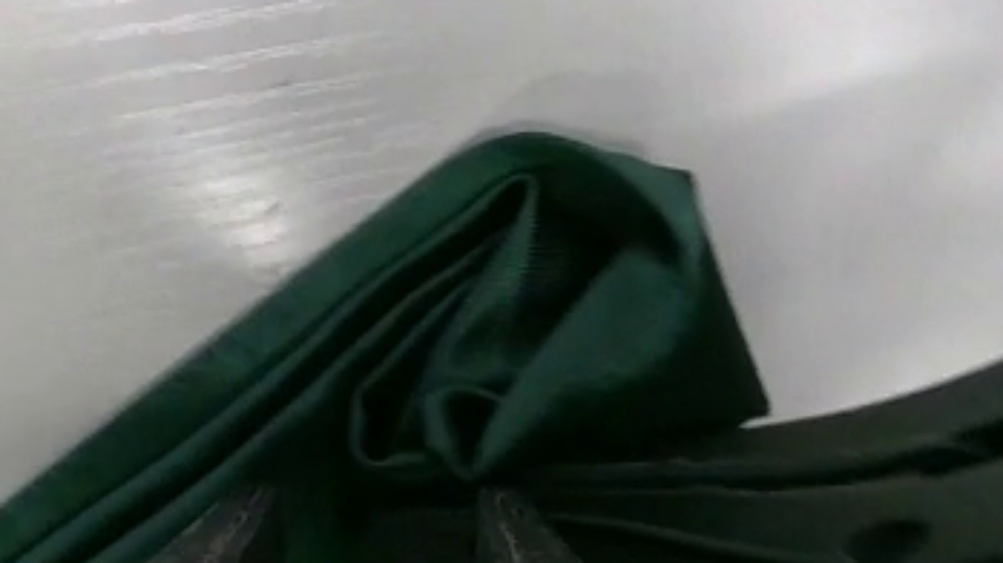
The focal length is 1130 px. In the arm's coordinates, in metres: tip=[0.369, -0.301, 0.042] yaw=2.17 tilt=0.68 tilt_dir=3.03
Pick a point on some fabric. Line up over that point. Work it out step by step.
Fabric: pixel (524, 314)
Where the gripper would land: (322, 455)
Error right in the image ≈ 0.030 m
Error up in the image ≈ 0.018 m
Image right, in the arm's axes = (cos(yaw), sin(yaw)) = (cos(2.17), sin(2.17)) = (-0.564, 0.826)
Image up, in the arm's axes = (-sin(yaw), cos(yaw)) = (-0.826, -0.564)
Move = error right · image right + error up · image up = 0.030 · (-0.564, 0.826) + 0.018 · (-0.826, -0.564) = (-0.032, 0.015) m
New position = tip + move = (0.369, -0.301) + (-0.032, 0.015) = (0.337, -0.286) m
Distance to move = √((-0.032)² + 0.015²) = 0.035 m
Lined up before the move (within 0.02 m)? 0.035 ≥ 0.02, so no
